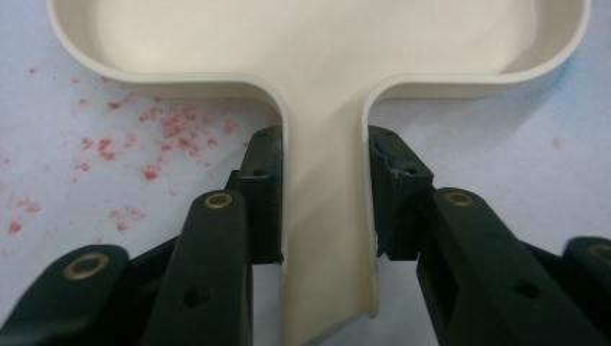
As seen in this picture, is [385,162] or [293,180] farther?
[293,180]

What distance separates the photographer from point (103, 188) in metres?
0.12

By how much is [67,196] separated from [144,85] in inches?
2.37

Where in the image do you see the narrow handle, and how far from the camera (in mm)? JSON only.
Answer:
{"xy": [326, 216], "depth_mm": 99}

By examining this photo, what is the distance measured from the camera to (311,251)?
0.318ft

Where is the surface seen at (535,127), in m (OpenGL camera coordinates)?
(0.086, 0.017, -0.116)

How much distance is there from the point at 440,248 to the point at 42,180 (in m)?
0.14

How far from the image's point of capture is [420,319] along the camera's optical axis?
108mm

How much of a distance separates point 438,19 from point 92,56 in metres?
0.12

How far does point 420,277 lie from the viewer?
0.07 m

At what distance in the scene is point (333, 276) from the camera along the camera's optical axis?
96 millimetres

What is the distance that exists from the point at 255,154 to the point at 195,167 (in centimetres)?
4.8

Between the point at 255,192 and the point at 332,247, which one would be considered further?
the point at 332,247

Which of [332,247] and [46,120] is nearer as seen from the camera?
[332,247]

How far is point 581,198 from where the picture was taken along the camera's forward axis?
0.369 ft

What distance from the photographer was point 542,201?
4.44 inches

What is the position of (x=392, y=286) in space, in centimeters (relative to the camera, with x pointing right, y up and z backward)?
(3.0, -4.0, -10.9)

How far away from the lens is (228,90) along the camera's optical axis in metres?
0.10
